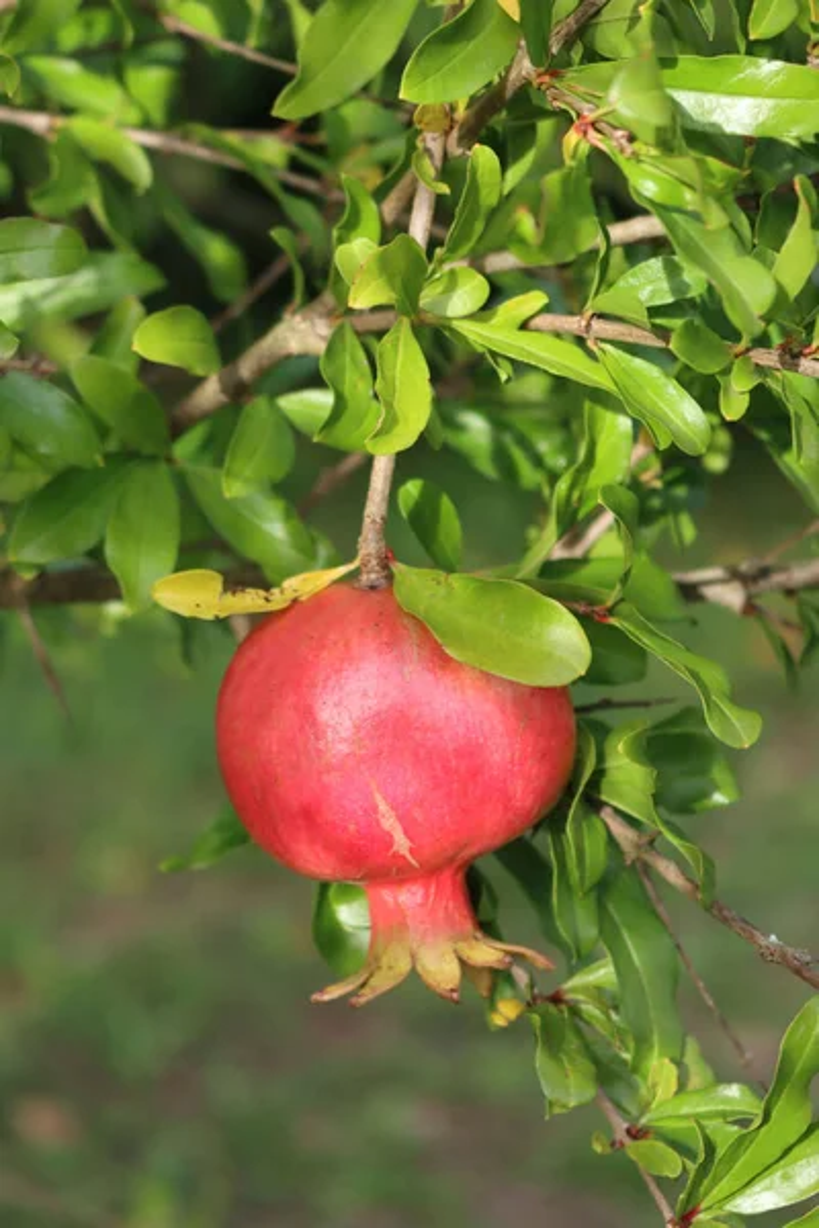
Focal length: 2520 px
(1) Given 200 mm, is the ripe red pomegranate located at (390, 774) nearer the camera than that?
Solution: No.
(2) If I drew a straight line from the point at (451, 838) to the ripe red pomegranate located at (390, 774), how long would it be (millimeters)? No need to be exact. Digits only.
Solution: 22
(3) The point at (451, 838) is less than 200 mm from camera, true?
Solution: No.
(4) Find the distance between the fruit stalk and the camera. In millimeters, please. No need to be exact. Digits only.
Solution: 560
(5) How far is the yellowing leaf located at (238, 598) from where the picture was taken (millimeters)? No need to be exact. Digits only.
Solution: 575
(6) Give me the depth of the narrow leaf located at (496, 625). In millimeters, please. No need to be exact. Digits only.
Solution: 542
